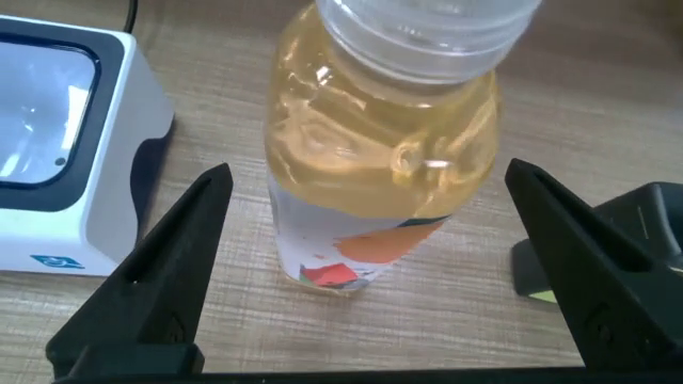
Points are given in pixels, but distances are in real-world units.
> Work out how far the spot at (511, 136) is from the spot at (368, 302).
0.177 m
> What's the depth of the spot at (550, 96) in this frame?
0.303 m
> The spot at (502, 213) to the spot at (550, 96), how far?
0.134 m
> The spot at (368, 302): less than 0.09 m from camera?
no
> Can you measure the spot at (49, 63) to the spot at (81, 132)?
0.042 m
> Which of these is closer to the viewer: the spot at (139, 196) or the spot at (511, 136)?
the spot at (139, 196)
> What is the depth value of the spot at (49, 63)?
0.166 m
